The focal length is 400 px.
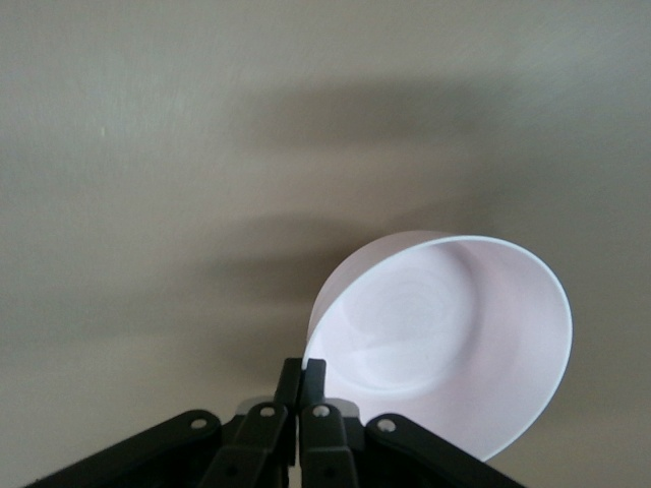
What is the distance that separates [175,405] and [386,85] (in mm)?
244

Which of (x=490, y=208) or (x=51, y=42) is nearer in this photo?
(x=51, y=42)

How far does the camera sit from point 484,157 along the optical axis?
0.231 m

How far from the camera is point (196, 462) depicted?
10.7 cm

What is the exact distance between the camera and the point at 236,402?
0.270m

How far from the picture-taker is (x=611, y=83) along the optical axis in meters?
0.224

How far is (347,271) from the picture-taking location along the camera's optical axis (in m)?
0.168

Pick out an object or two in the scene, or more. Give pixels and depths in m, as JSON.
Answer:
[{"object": "pink bowl", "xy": [448, 337], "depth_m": 0.201}]

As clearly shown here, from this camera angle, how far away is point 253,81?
20.9 cm

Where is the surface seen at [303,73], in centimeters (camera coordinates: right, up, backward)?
(-1.3, 9.3, -21.0)

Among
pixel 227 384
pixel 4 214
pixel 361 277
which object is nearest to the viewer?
pixel 361 277

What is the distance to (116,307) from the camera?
0.243m

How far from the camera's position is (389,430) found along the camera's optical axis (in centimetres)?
10.8

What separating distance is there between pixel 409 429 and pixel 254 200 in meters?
0.157

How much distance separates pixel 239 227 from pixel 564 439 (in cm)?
29.4

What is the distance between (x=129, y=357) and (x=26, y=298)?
0.069 m

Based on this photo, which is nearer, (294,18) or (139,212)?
(294,18)

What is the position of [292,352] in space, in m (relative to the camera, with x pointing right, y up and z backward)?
(-0.024, -0.069, -0.261)
